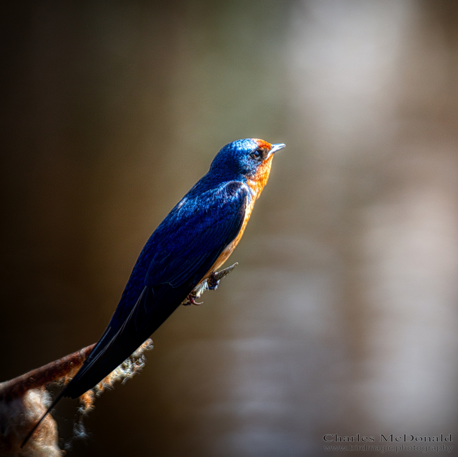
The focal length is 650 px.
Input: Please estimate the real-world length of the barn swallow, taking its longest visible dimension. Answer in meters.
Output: 0.165
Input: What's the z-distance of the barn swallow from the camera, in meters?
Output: 0.272
